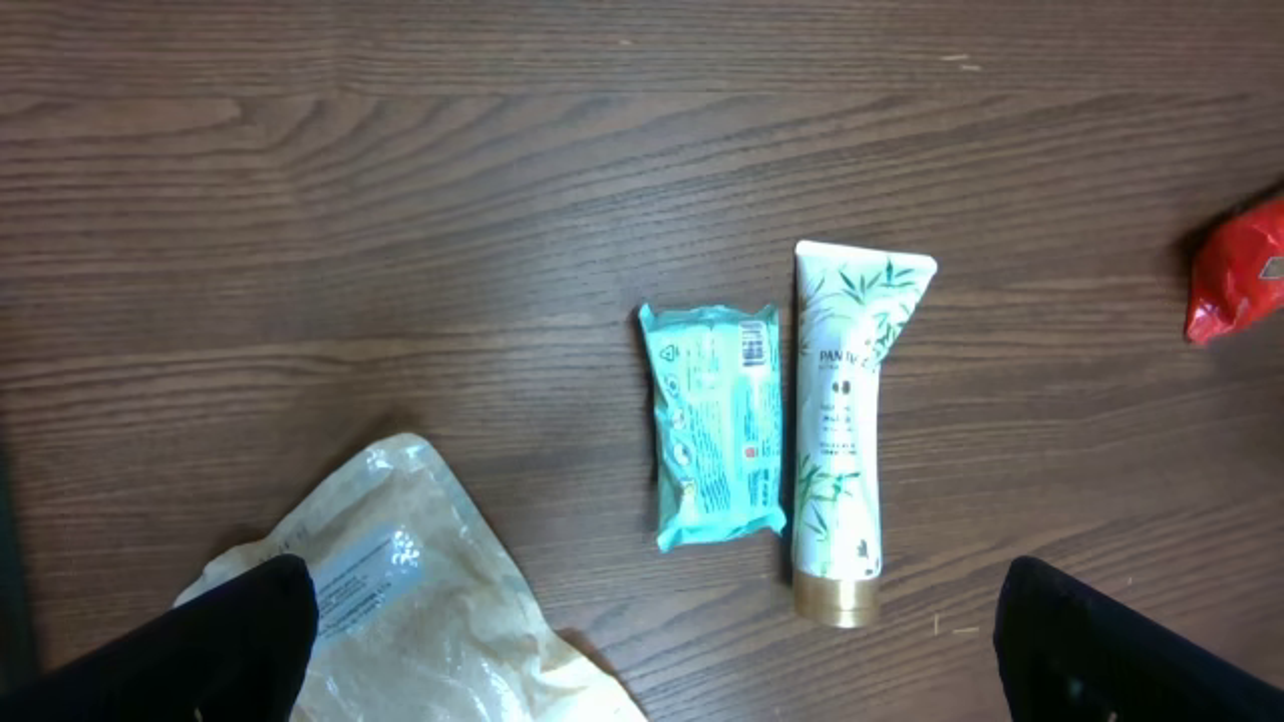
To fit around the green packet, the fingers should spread 70 mm.
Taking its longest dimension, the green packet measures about 125 mm.
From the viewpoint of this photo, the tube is 358 mm away.
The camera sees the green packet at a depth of 347 mm.
